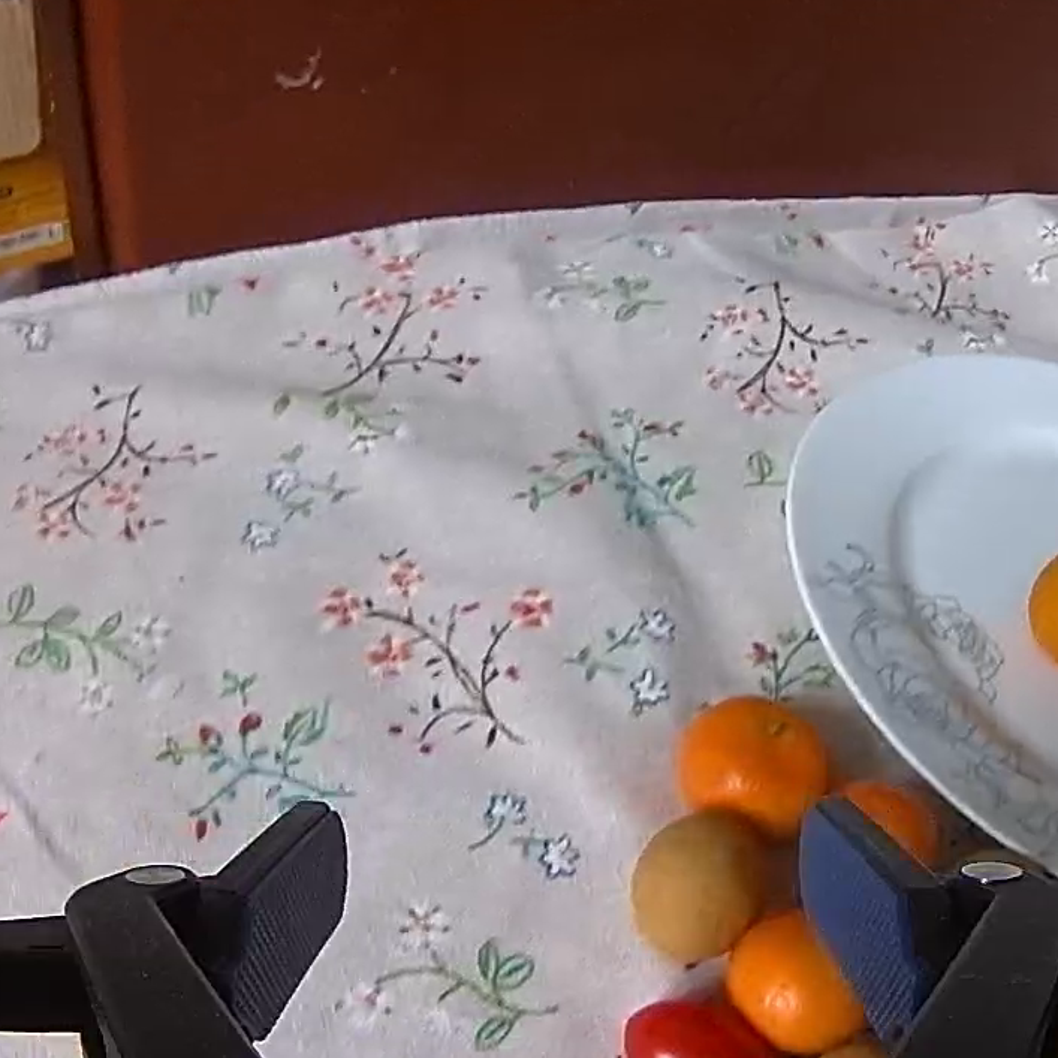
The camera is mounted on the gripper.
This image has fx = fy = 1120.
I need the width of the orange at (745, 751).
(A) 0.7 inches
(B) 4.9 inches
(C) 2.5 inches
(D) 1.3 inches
(D)
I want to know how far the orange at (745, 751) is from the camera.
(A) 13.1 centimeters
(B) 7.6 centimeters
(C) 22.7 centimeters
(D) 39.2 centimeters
(C)
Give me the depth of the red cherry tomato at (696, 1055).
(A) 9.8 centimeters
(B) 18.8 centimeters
(B)
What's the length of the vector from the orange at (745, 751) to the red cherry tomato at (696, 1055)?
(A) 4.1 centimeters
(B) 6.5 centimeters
(B)
